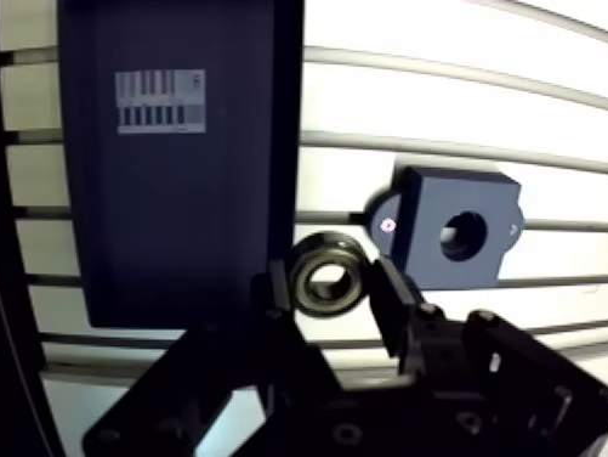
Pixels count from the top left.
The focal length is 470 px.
To push the dark blue square block near <424, 237> off the farther of the photo's left and right edges, which side of it do I poke, left or right?
=> right
To centre the black flat rectangular tray near <175, 182> in a zoomed-in view, which direction should the image itself be dragged, right or left?
=> right
